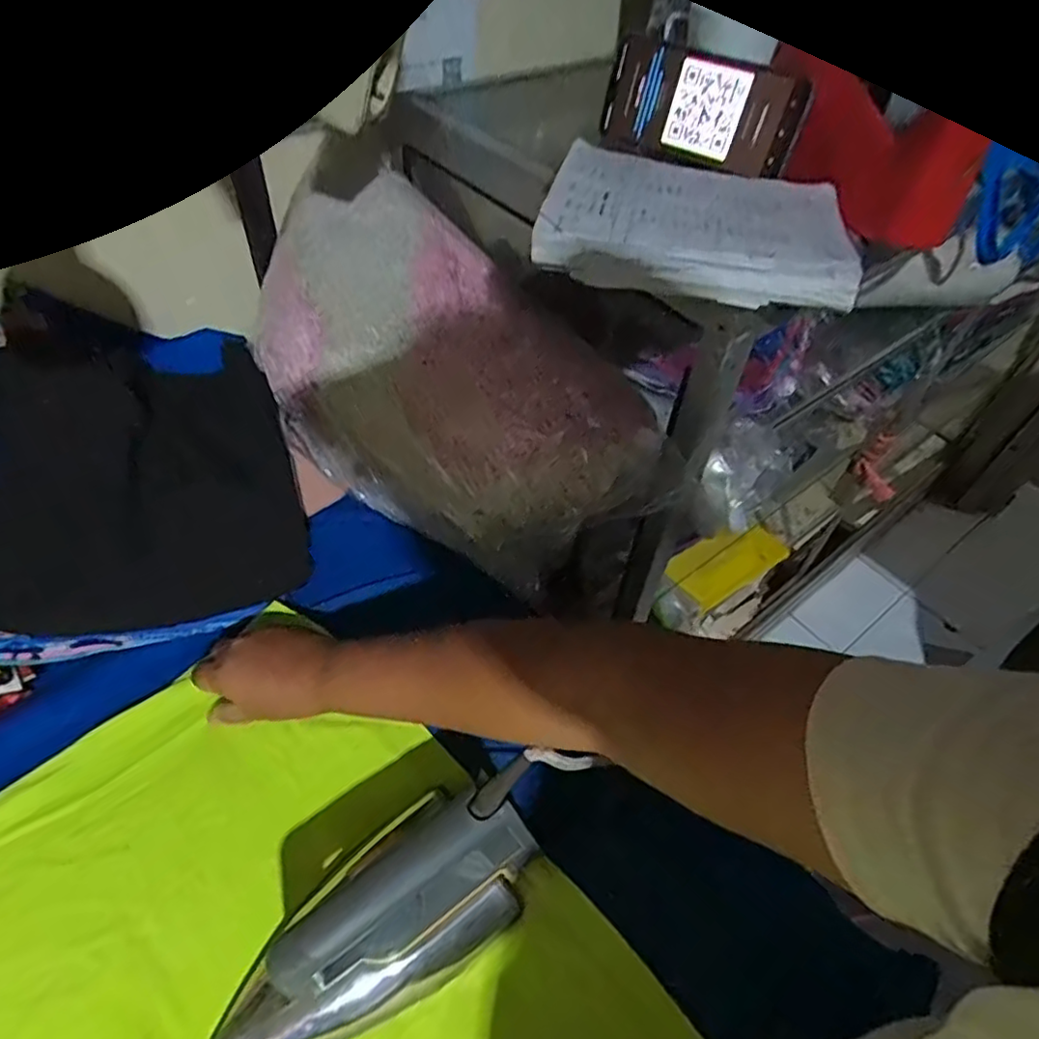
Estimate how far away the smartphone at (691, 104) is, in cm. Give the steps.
Opposite edges: (608, 83), (800, 131)
True size parallel to the image plane ≈ 16.9 cm
Size in pixels = √((800 - 608)² + (131 - 83)²) = 198 px
Focal length ≈ 640 px
Distance = focal length × true size / size in pixels = 640 × 16.9 / 198 = 54.6 cm
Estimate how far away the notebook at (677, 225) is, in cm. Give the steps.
Opposite edges: (540, 206), (863, 268)
True size parallel to the image plane ≈ 23.1 cm
Size in pixels = √((863 - 540)² + (268 - 206)²) = 329 px
Distance = focal length × true size / size in pixels = 640 × 23.1 / 329 = 44.9 cm
